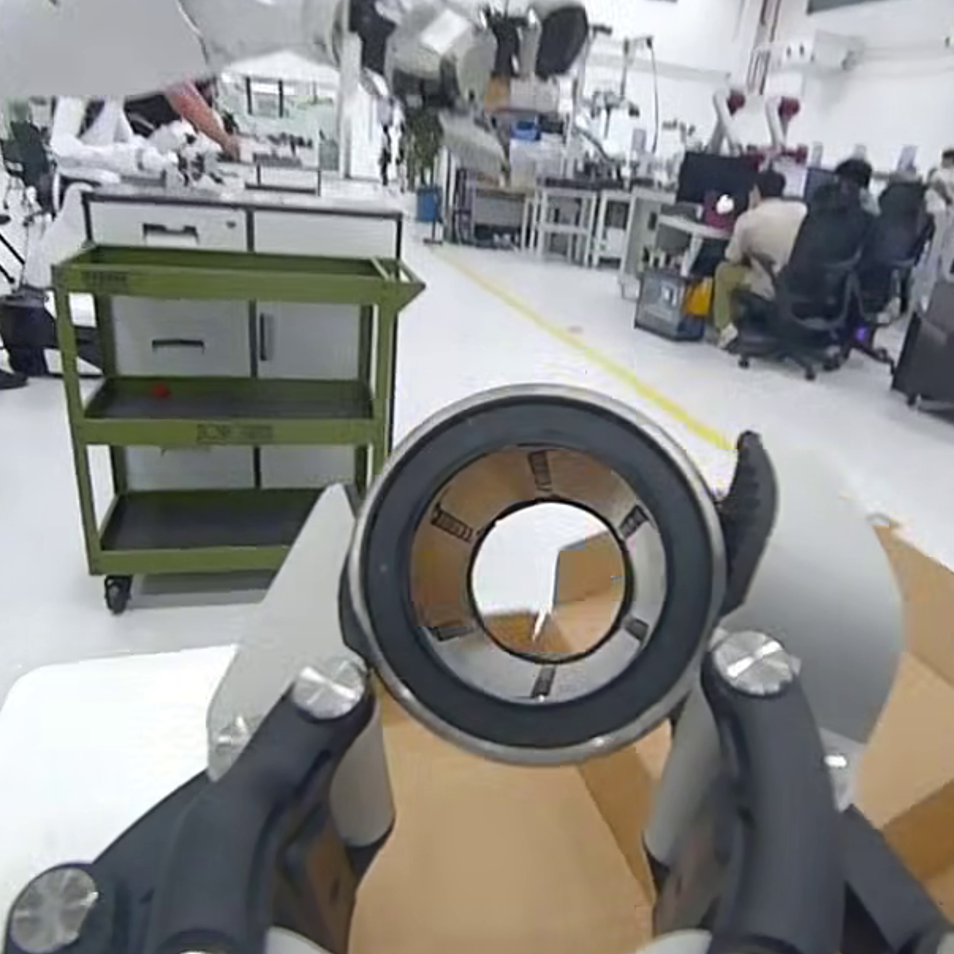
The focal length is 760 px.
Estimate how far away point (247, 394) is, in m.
1.68
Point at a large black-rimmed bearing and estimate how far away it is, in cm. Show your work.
Position in the image: (671, 579)
Edge pixels: (465, 745), (607, 399)
Span in the image = sqrt((607 - 465)^2 + (745 - 399)^2) = 374 px
Real span ≈ 5.0 cm
Depth = focal length * real span / span in the image = 760 * 5.0 / 374 = 10.2 cm
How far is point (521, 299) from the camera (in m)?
4.74
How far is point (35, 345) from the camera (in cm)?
271.7
